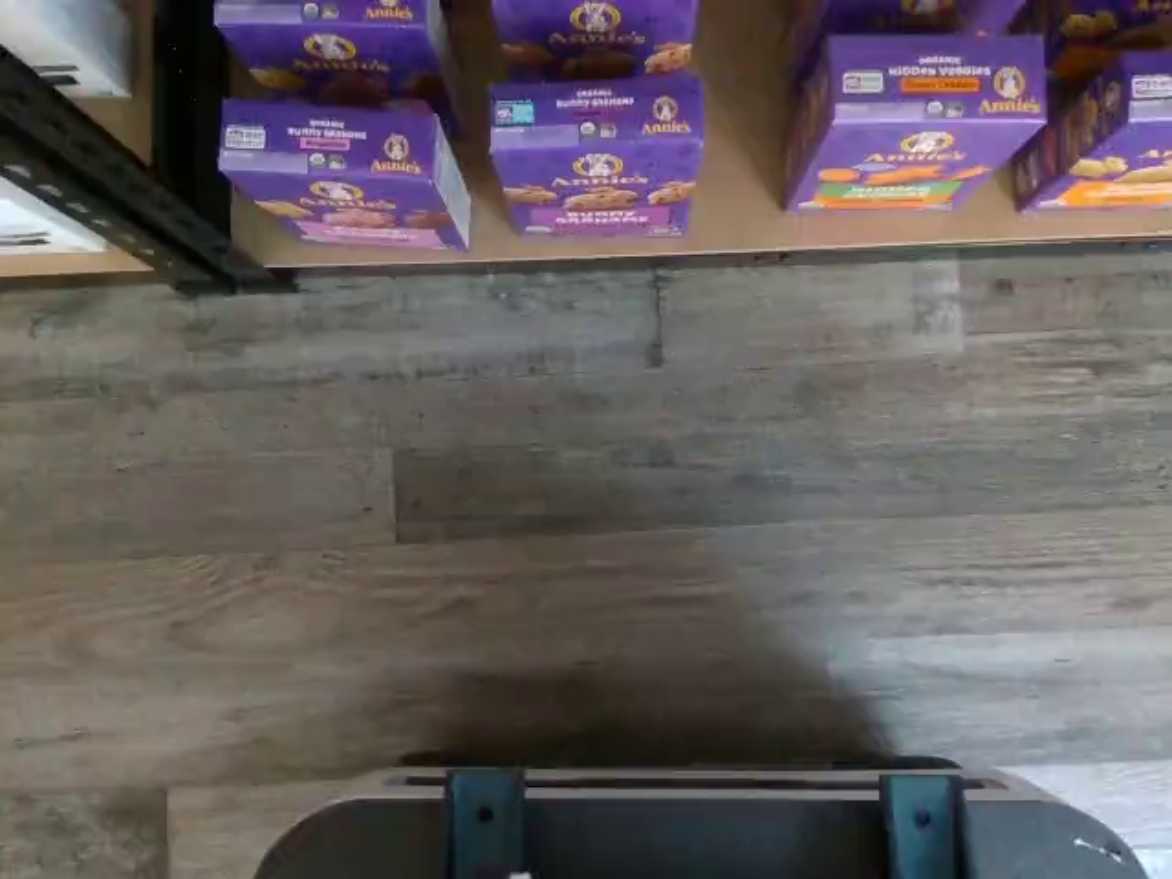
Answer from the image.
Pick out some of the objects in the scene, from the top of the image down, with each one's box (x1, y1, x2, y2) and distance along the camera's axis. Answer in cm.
- purple snack box: [214, 0, 456, 130]; 75.5 cm
- black metal shelf frame: [0, 0, 289, 295]; 76.6 cm
- purple snack box: [787, 35, 1046, 211]; 70.8 cm
- purple snack box: [1013, 51, 1172, 211]; 75.2 cm
- purple snack box: [491, 73, 703, 236]; 72.9 cm
- purple snack box: [220, 101, 471, 249]; 71.1 cm
- white box: [0, 178, 108, 260]; 83.1 cm

